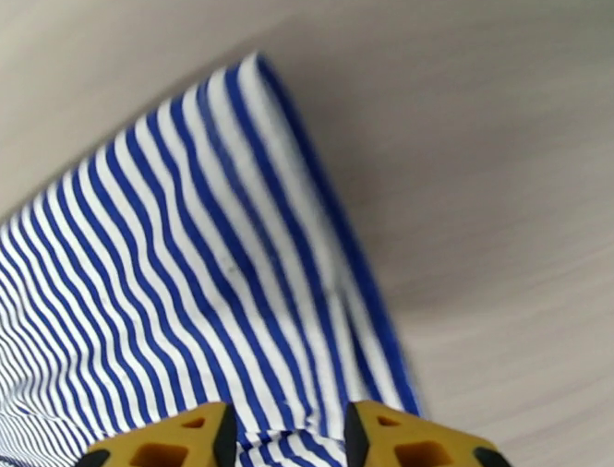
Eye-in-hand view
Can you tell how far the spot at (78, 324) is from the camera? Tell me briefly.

Estimated at 13.0 centimetres.

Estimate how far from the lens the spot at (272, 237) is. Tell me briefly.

The depth is 11.1 centimetres.

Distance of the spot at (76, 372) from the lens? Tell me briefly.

About 13.8 centimetres.

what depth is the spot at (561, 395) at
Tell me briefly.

11.3 centimetres or so.

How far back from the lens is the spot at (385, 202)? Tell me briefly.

Approximately 10.5 centimetres.

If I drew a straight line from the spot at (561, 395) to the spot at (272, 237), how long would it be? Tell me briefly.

I'd say 12.4 centimetres.

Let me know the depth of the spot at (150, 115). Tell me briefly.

10.7 centimetres or so.

